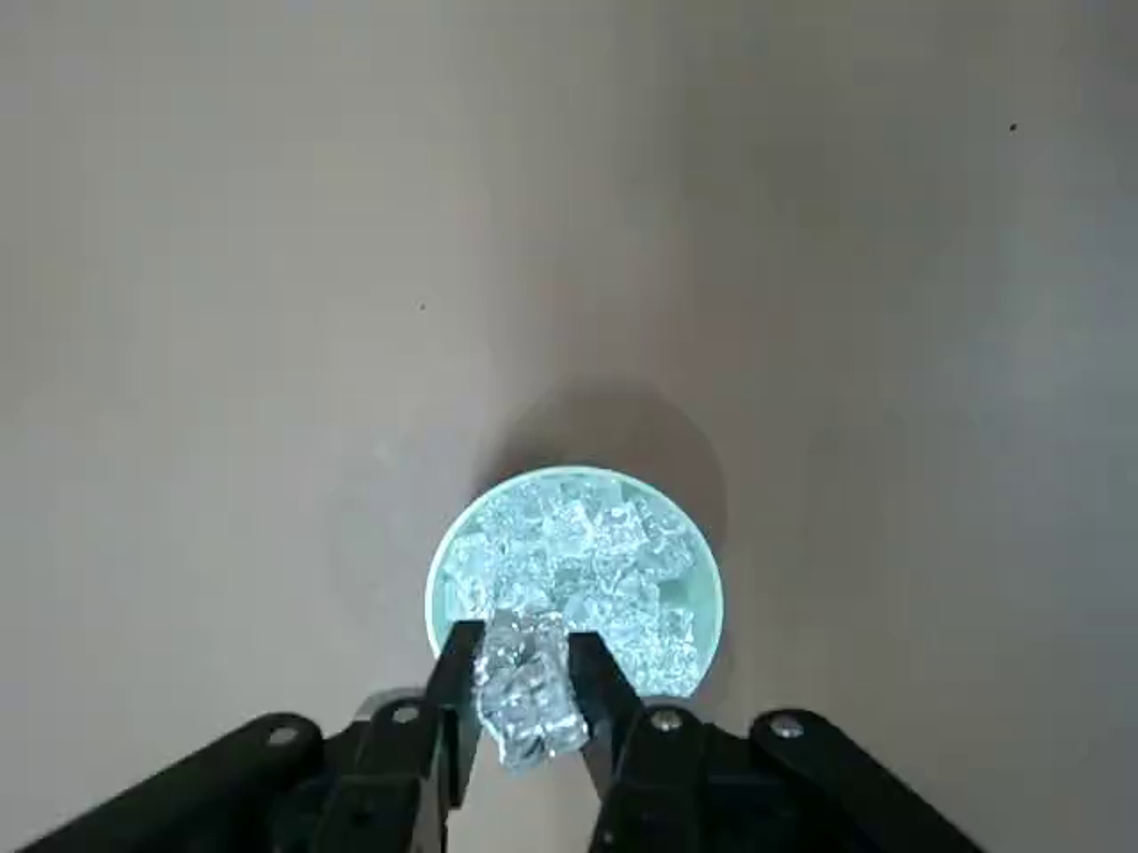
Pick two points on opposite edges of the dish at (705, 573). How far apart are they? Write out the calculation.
Physical size ≈ 12.9 cm
Edges: (439, 544), (722, 602)
Apparent size = √((722 - 439)² + (602 - 544)²) = 289 px
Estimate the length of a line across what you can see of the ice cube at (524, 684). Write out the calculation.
Physical size ≈ 3.0 cm
Edges: (509, 610), (540, 758)
Apparent size = √((540 - 509)² + (758 - 610)²) = 151 px
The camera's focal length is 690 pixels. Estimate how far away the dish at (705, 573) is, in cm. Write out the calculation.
Depth = focal length · physical size / apparent size = 690 · 12.9 / 289 = 30.8 cm
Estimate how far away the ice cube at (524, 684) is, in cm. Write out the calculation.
Depth = focal length · physical size / apparent size = 690 · 3.0 / 151 = 13.7 cm
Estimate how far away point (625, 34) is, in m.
0.32
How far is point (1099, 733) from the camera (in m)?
0.38
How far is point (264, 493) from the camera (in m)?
0.36
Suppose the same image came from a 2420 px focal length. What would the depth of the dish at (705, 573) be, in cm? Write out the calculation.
Depth = focal length · physical size / apparent size = 2420 · 12.9 / 289 = 108.0 cm
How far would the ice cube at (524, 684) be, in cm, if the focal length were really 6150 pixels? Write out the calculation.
Depth = focal length · physical size / apparent size = 6150 · 3.0 / 151 = 122.2 cm
